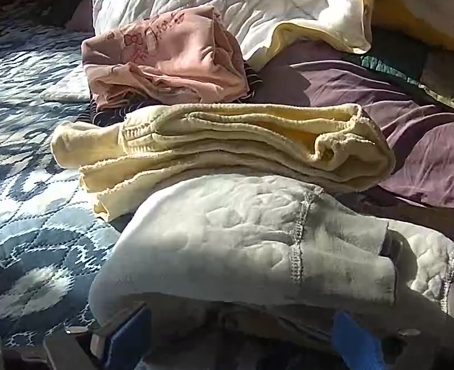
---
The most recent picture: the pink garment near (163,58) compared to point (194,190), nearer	Point (194,190)
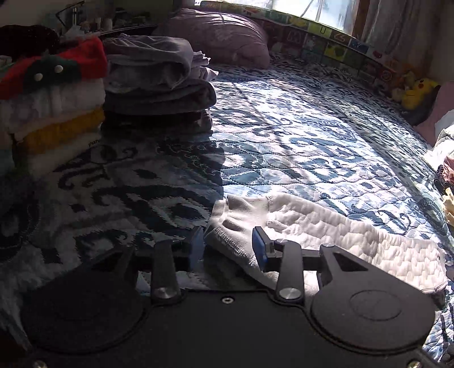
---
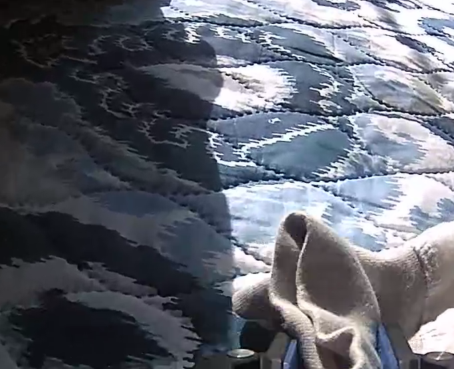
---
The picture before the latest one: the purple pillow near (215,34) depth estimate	90.9 cm
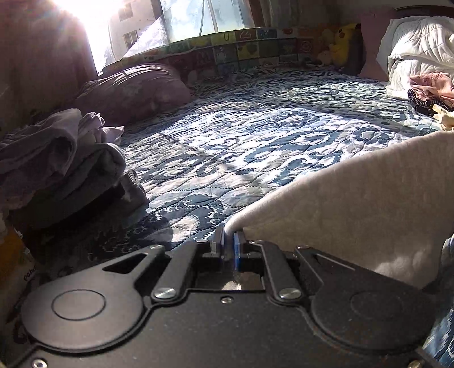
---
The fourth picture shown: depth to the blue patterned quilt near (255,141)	43.6 cm
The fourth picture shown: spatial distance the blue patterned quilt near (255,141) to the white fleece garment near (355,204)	31.6 cm
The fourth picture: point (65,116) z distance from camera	23.7 cm
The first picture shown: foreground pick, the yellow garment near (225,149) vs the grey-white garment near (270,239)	The grey-white garment
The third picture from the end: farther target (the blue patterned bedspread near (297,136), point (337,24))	Point (337,24)
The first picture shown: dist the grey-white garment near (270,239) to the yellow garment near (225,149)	9.8 cm
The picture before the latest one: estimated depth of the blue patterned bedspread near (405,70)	29.3 cm
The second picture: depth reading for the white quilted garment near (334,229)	27.7 cm
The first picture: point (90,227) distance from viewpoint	36.9 cm
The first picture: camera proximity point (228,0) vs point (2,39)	Point (228,0)
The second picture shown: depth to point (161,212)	28.4 cm
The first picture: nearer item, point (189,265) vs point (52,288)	Point (189,265)
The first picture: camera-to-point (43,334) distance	26.3 cm
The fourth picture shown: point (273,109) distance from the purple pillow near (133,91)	68.1 cm
